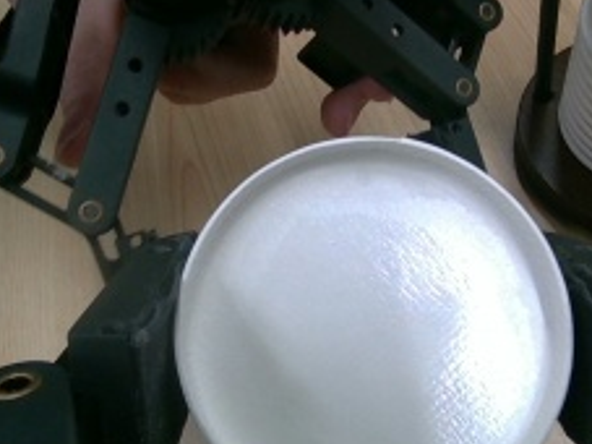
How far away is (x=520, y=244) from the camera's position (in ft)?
0.245

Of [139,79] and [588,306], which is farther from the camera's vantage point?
[139,79]

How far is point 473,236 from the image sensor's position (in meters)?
0.075

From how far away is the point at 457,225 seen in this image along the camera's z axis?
2.94 inches

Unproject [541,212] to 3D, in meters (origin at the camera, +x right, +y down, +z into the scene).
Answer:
(0.098, -0.004, 0.222)

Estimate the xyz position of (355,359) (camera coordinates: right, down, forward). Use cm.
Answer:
(0.8, 1.8, 7.2)

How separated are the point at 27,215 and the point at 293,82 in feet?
0.489

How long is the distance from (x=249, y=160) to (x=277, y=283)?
8.01 inches

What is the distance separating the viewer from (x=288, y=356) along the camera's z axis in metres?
0.073

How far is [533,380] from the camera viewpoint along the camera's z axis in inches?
2.85

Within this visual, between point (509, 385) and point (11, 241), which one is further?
point (11, 241)

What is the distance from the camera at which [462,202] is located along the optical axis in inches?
2.93

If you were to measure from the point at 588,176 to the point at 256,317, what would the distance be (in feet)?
0.609

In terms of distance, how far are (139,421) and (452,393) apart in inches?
1.55

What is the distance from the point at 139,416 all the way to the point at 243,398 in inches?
0.50

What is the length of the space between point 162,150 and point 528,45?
18.6 cm

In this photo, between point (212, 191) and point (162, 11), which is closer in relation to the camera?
point (162, 11)

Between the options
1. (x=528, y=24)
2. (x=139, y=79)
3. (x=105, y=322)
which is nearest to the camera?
(x=105, y=322)

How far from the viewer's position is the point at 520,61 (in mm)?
267

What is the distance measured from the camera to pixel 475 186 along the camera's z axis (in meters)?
0.074

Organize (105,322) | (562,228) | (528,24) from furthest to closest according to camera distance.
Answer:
(528,24), (562,228), (105,322)

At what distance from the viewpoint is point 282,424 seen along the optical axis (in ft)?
0.235

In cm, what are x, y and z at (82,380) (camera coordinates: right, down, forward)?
(-2.5, 1.9, 6.8)
